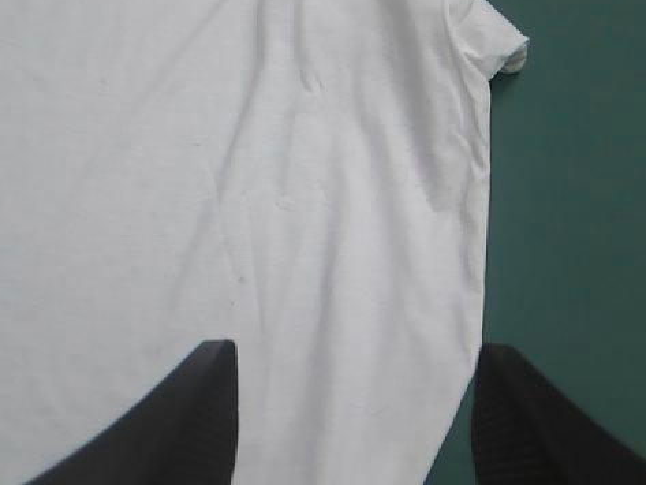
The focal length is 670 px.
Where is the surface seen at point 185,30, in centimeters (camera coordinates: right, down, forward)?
(-9.3, -14.3, 45.4)

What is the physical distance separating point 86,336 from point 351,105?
0.698 feet

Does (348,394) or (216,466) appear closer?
(216,466)

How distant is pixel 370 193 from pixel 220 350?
30.6 cm

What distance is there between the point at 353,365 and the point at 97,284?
160 millimetres

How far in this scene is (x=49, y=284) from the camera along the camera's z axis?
413 millimetres

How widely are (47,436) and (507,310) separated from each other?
0.269 m

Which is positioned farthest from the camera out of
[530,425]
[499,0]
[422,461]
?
[499,0]

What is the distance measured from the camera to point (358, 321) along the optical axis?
0.393 meters

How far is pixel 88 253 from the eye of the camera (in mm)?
417

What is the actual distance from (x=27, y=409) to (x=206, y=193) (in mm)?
158

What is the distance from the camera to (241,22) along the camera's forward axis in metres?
0.453

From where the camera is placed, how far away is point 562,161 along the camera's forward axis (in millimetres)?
410

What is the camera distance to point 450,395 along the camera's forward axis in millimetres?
380

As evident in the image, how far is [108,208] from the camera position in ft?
1.392

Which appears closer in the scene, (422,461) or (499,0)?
(422,461)

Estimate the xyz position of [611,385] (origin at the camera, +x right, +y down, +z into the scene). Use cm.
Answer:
(15.9, 7.9, 37.4)

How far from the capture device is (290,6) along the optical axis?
45.4 cm

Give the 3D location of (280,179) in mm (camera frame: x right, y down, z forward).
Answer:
(-26, -39, 421)

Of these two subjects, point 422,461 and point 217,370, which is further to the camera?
point 422,461

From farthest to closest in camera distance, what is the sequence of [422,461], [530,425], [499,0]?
[499,0] > [422,461] > [530,425]

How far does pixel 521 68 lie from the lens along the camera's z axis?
1.405 feet

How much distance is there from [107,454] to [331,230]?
1.078ft
